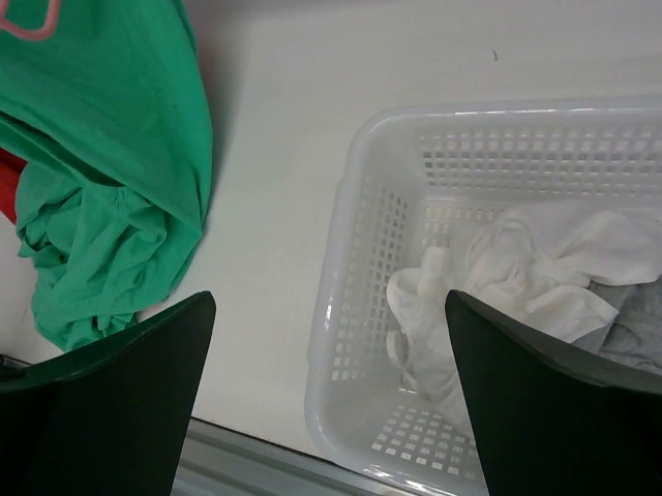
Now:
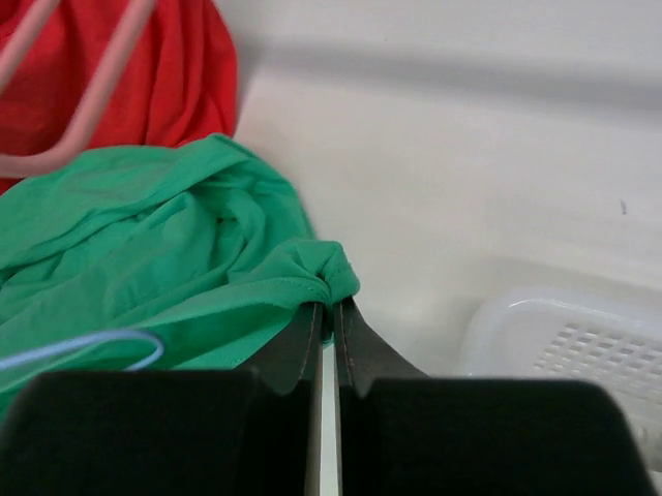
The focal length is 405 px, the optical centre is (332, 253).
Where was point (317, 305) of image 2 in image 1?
on the gripper
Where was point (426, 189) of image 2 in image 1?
[349, 78]
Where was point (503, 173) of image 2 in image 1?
[407, 49]
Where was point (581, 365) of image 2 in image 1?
[457, 169]
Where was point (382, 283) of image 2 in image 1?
[324, 158]
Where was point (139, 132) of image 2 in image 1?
hidden
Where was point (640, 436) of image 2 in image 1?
[517, 218]
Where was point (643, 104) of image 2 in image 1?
out of view
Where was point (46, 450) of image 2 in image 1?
on the gripper
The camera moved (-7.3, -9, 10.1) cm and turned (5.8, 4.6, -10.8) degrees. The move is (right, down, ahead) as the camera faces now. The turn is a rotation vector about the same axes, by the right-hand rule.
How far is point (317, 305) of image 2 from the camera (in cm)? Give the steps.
Same point in image 1: it moves with the camera, so can't triangulate
Depth ≈ 12.5 cm
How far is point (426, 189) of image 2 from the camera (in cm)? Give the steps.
Same point in image 1: (349, 78)
Lens distortion: small
Corrected for the turn = (349, 78) rotated by (-5.8, -4.6, 10.8) degrees = (344, 128)
Shift in x = 344 − 426 = -82 px
Pixels from centre = 344 − 332 = 12 px
Depth = (focal length × move right − pixels from centre × move ahead) / shift = (405 × (-7.3) − 12 × 10.1) / (-82) = (-2956.5 − 121.2) / (-82) = -3077.7 / (-82) = 37.5 cm
